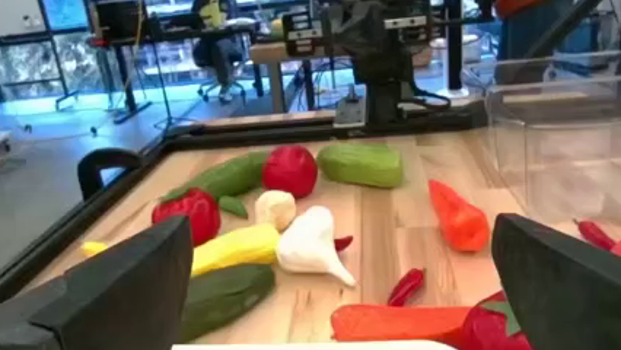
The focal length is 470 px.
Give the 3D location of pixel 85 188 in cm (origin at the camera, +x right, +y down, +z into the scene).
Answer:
(-34.3, 2.1, 70.9)

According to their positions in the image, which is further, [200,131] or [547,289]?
[200,131]

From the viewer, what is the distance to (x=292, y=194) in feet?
1.826

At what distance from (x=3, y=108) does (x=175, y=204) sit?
5.078 metres

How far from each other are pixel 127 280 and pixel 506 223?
0.077m

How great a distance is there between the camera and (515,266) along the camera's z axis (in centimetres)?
9.9

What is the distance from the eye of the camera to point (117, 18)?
12.223 feet

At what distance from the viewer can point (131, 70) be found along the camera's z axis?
424.2cm

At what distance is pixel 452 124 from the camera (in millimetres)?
752

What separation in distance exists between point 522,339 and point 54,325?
0.814 ft

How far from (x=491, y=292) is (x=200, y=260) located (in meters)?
0.242

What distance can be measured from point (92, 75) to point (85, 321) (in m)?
4.847

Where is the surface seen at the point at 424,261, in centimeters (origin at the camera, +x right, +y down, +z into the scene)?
(10.0, 7.6, 42.1)

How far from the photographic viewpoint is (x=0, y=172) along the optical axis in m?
3.566

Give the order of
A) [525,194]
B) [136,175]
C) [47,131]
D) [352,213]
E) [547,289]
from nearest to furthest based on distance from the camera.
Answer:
[547,289] → [525,194] → [352,213] → [136,175] → [47,131]

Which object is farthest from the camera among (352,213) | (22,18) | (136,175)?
(22,18)

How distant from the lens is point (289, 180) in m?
0.550

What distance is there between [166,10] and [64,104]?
1447 millimetres

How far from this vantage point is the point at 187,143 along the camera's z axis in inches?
31.90

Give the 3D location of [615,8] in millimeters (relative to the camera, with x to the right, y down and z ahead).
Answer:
(481, -263, 740)

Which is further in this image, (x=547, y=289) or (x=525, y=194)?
(x=525, y=194)

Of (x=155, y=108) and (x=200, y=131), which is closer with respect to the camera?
(x=200, y=131)

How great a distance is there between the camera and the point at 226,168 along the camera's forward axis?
599mm
